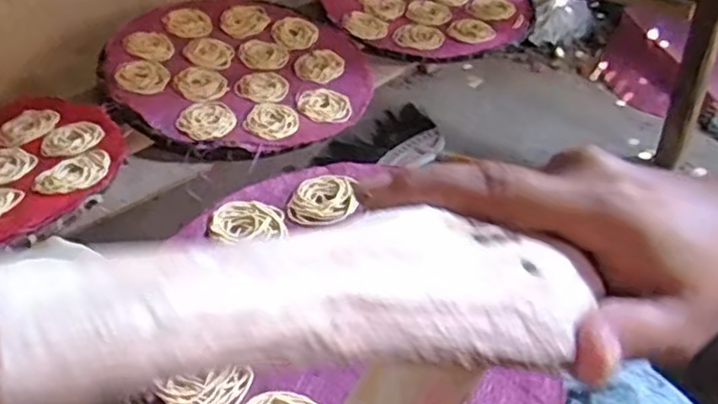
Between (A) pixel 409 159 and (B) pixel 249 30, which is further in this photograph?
(A) pixel 409 159

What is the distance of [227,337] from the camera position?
115 mm

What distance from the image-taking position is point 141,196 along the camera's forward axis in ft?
2.439

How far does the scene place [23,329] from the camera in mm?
90

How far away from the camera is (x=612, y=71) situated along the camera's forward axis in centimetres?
158.0

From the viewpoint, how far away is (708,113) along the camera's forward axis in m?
1.434

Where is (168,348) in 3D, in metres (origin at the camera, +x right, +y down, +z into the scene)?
(-0.031, 0.024, 0.107)

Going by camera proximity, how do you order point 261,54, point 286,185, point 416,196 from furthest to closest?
point 261,54 → point 286,185 → point 416,196

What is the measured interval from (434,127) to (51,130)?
2.844 feet

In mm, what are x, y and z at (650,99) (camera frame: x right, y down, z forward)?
(659, -232, 1500)

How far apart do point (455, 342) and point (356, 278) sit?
0.031 metres

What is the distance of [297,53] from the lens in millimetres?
955

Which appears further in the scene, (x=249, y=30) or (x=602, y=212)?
(x=249, y=30)

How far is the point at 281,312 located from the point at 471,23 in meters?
0.986

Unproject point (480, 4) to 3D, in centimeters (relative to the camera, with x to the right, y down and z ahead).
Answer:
(20.2, -32.8, 109.3)

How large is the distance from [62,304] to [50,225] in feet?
1.808

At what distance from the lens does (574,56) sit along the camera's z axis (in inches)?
65.18

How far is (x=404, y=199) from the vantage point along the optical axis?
211 mm

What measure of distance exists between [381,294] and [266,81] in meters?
0.789

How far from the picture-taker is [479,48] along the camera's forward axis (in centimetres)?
99.9

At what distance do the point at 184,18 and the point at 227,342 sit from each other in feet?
3.068

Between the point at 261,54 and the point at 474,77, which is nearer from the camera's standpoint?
the point at 261,54

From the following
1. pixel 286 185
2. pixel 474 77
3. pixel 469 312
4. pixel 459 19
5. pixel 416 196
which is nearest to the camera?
pixel 469 312
